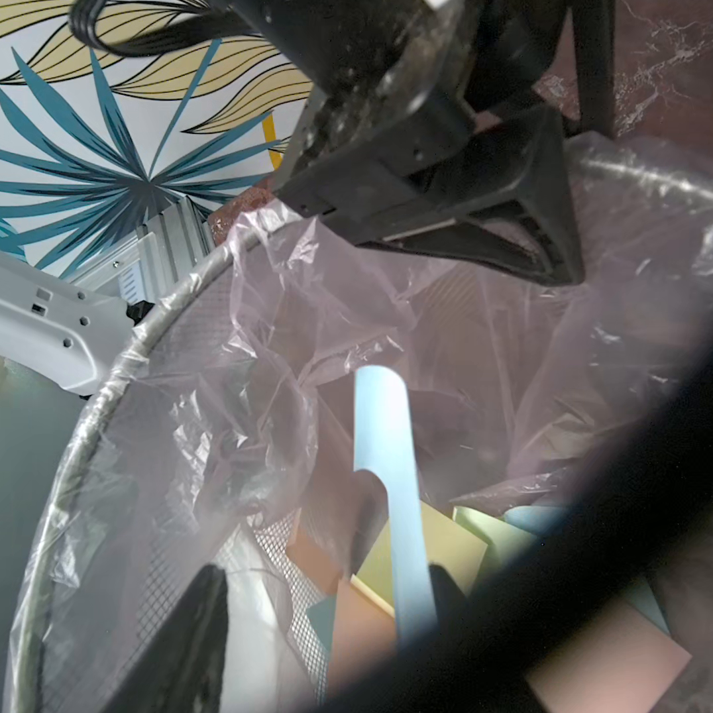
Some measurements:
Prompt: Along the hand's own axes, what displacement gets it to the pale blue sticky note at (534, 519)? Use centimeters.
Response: right 11.5 centimeters, then down 10.3 centimeters, then forward 11.1 centimeters

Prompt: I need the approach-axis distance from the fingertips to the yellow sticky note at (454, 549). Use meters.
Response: 0.114 meters

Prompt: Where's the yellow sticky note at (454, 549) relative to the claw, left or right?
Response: right

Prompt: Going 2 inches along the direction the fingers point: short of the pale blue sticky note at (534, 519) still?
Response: yes

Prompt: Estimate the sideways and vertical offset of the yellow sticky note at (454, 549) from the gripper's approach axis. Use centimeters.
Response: right 7.7 centimeters, then down 13.0 centimeters

